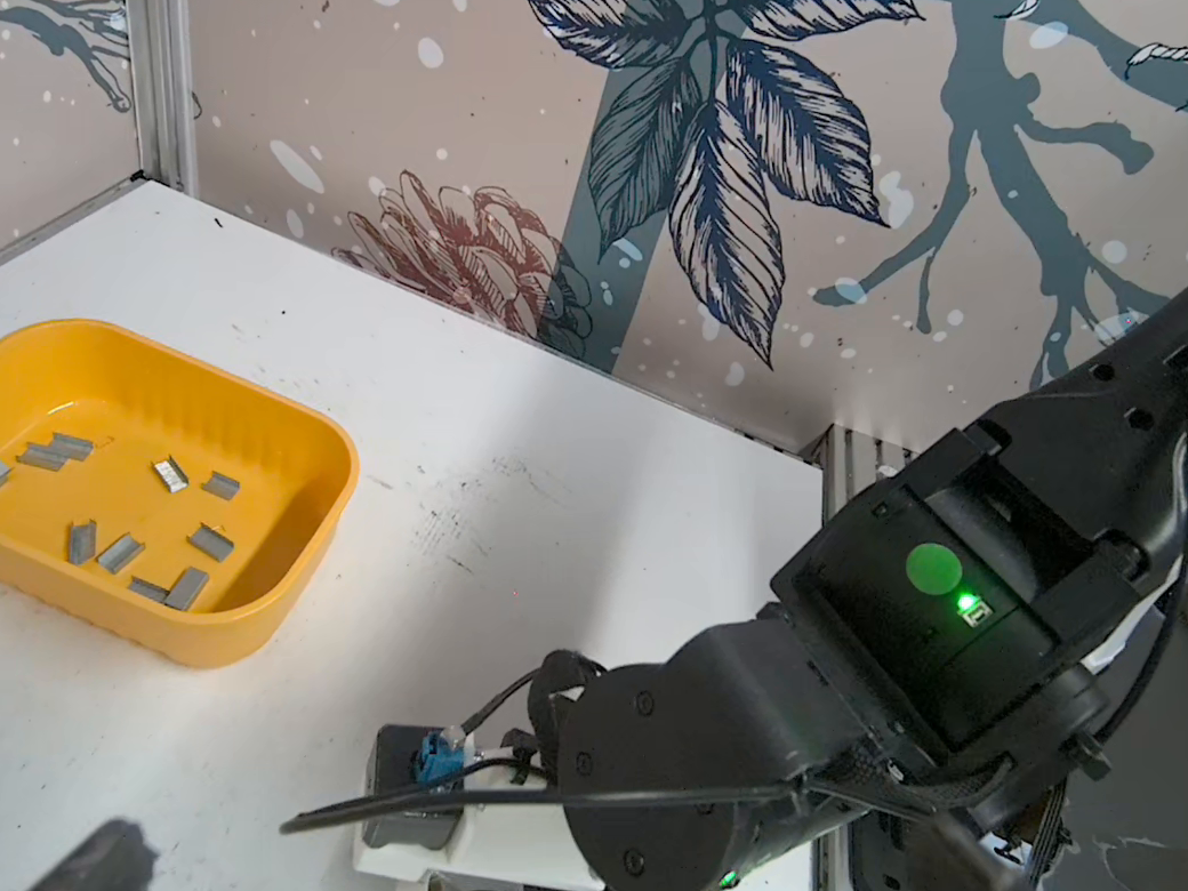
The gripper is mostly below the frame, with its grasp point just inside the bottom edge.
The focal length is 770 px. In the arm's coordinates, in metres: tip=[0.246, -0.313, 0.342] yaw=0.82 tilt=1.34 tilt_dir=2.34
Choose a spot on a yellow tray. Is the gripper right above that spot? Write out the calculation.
Yellow tray: at (216, 641)
Going straight down, the gripper lands: below the picture
Offset right in the picture ~ -0.105 m
Offset up in the picture ~ 0.203 m
Picture right, in the arm's axes = (cos(yaw), sin(yaw)) = (cos(0.82), sin(0.82)) = (0.682, 0.731)
Picture up, in the arm's axes = (-sin(yaw), cos(yaw)) = (-0.731, 0.682)
Move = offset right * picture right + offset up * picture up = -0.105 * (0.682, 0.731) + 0.203 * (-0.731, 0.682) = (-0.220, 0.062) m
New position = tip + move = (0.246, -0.313) + (-0.220, 0.062) = (0.026, -0.251) m
Length of the move = sqrt((-0.220)**2 + 0.062**2) = 0.229 m
Lined up (within 0.02 m)? 0.229 >= 0.02, so no
